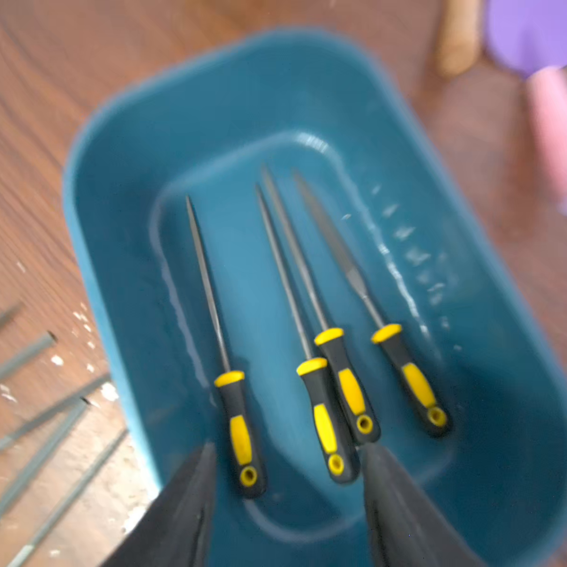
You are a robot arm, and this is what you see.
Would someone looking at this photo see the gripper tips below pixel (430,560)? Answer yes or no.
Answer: no
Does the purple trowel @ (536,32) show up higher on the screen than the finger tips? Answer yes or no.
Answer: yes
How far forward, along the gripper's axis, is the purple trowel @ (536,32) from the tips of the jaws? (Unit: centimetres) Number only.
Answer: 23.5
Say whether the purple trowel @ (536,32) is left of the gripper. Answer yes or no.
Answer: no
